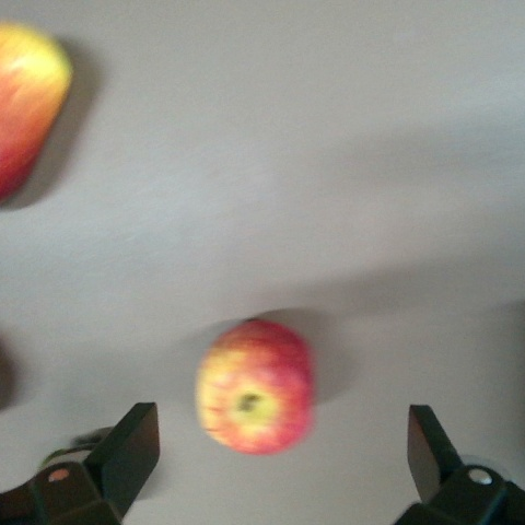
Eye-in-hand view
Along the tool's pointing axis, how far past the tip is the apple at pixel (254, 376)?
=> roughly 0.061 m
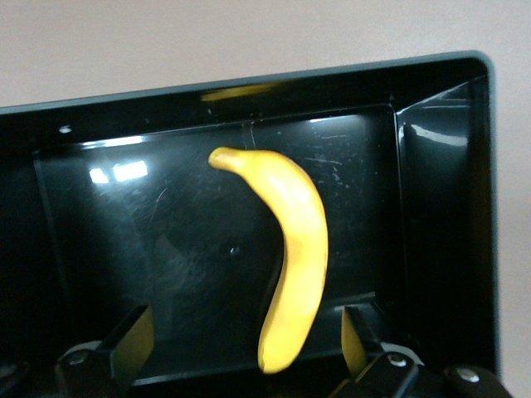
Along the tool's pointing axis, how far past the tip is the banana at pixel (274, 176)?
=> roughly 0.079 m
